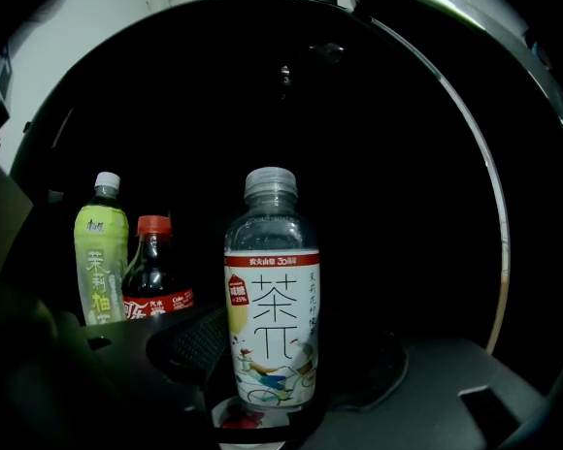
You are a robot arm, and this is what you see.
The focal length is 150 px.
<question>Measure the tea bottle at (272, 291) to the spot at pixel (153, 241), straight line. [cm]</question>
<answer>Roughly 10 centimeters.</answer>
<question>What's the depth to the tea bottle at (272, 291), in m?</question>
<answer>It's 0.07 meters away.</answer>
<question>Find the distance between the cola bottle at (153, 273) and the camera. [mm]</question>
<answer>Its depth is about 83 millimeters.</answer>
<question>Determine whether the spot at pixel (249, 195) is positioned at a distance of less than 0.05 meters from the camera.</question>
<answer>no</answer>
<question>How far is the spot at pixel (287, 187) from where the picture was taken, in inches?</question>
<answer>That's 4 inches.</answer>
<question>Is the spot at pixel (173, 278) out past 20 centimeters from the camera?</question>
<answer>no</answer>
